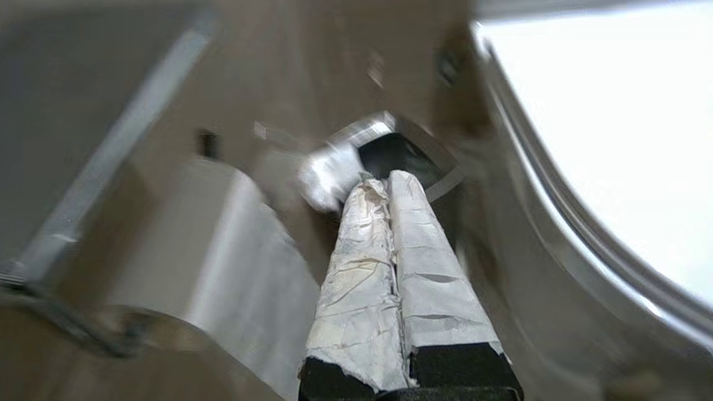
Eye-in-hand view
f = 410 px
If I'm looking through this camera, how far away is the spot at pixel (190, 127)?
Roughly 359 millimeters.
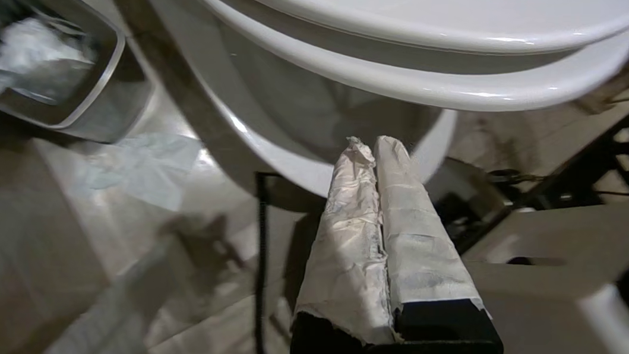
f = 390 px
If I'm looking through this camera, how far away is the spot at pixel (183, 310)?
Roughly 881 millimeters.
